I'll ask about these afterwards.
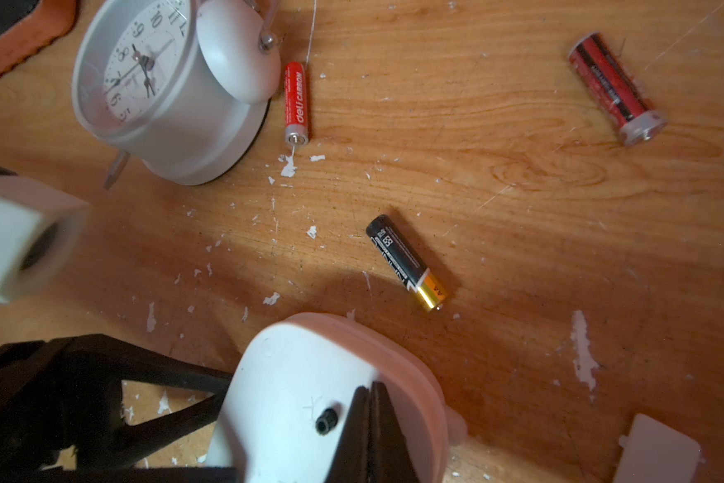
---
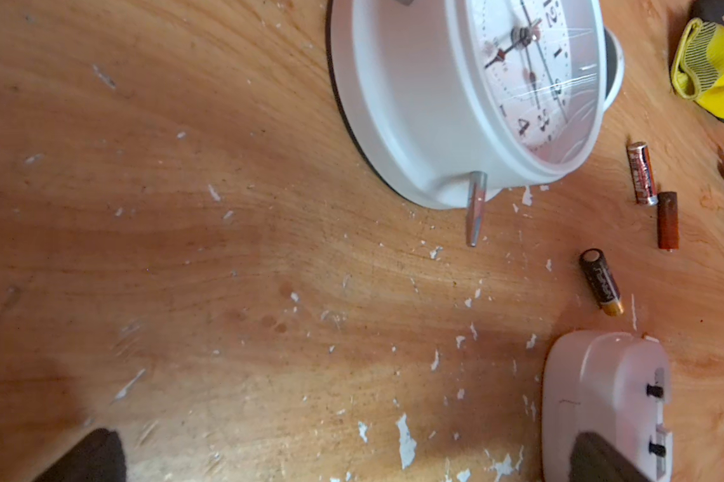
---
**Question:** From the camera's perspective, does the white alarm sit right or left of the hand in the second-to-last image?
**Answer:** left

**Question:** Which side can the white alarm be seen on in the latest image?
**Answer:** right

